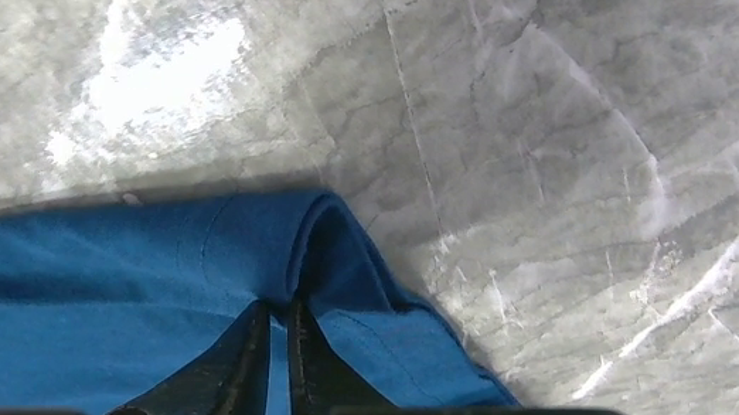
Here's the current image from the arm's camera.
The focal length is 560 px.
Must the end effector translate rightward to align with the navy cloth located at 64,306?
No

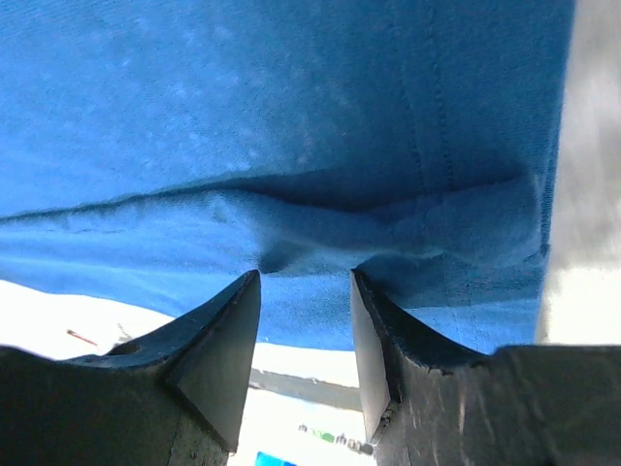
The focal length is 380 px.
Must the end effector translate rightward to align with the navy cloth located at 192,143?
No

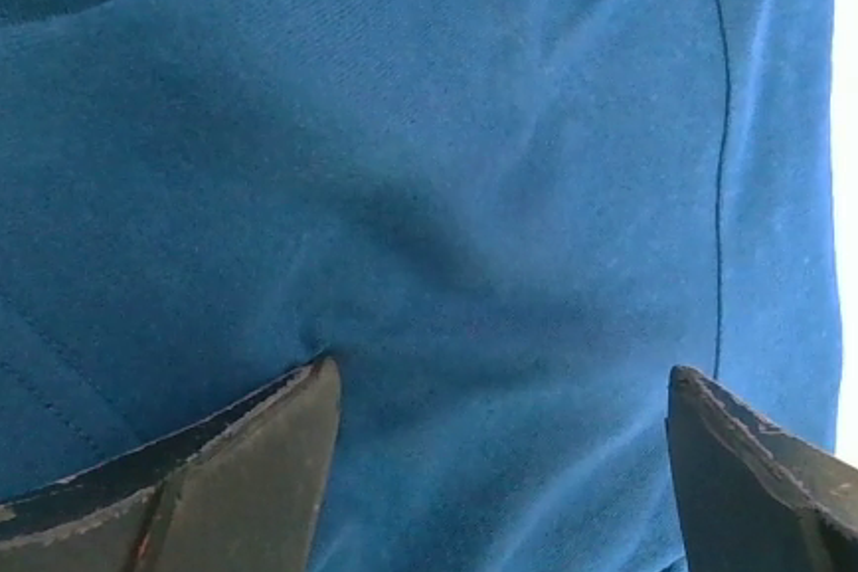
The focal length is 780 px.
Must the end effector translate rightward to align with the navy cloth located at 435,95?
No

